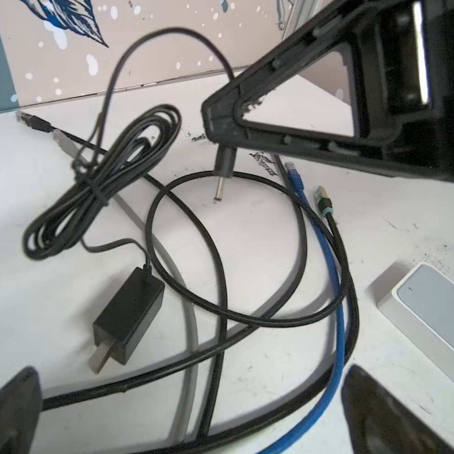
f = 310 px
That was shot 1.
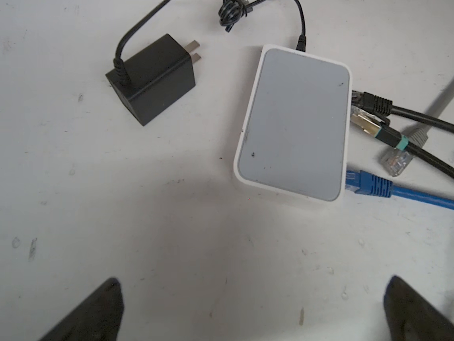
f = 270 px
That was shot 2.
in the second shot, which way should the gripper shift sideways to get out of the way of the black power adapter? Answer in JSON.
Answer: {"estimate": "right"}
